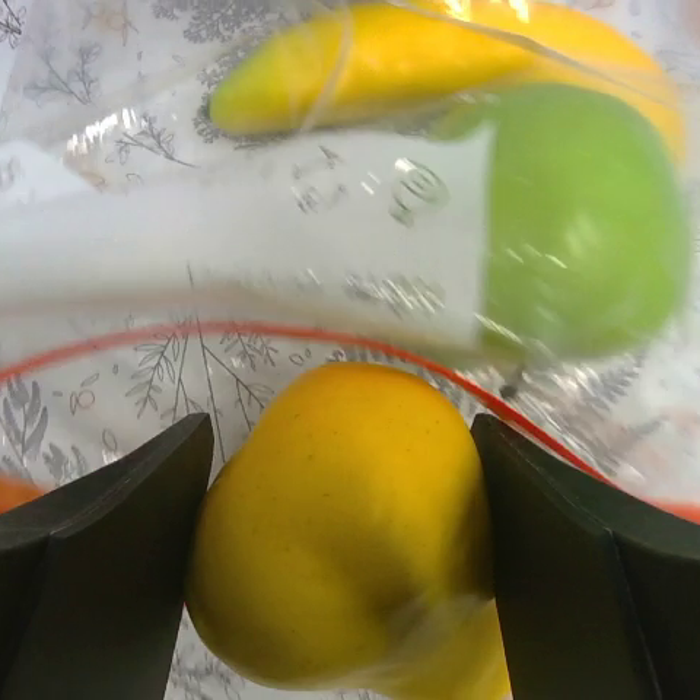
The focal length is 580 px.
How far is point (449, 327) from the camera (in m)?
0.185
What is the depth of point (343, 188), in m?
0.191
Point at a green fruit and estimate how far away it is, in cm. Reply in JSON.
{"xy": [588, 261], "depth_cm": 18.0}
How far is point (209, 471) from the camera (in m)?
0.147
